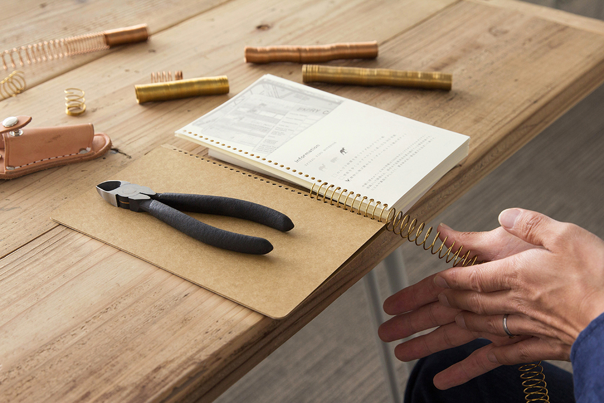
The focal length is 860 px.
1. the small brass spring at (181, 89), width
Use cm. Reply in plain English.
The width across the small brass spring at (181, 89) works out to 1.6 centimeters.
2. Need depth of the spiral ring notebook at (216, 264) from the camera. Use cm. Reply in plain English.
The spiral ring notebook at (216, 264) sits 61.2 centimeters from the camera.
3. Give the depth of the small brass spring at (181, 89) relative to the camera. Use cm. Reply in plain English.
Looking through the camera, the small brass spring at (181, 89) is about 80.0 centimeters away.
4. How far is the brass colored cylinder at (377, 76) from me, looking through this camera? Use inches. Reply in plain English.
The brass colored cylinder at (377, 76) appears at a camera distance of 31.8 inches.
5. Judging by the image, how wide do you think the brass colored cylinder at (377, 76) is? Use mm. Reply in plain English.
The brass colored cylinder at (377, 76) is approximately 15 millimeters in width.
